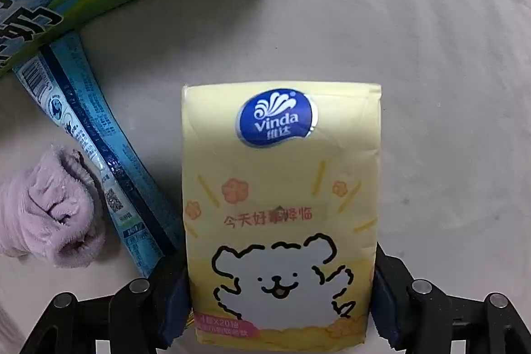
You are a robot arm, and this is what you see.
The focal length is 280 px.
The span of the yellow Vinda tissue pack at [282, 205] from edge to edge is 5.7 cm.
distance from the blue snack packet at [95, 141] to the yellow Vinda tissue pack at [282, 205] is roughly 9.5 cm
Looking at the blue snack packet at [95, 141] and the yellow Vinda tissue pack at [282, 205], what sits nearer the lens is the yellow Vinda tissue pack.
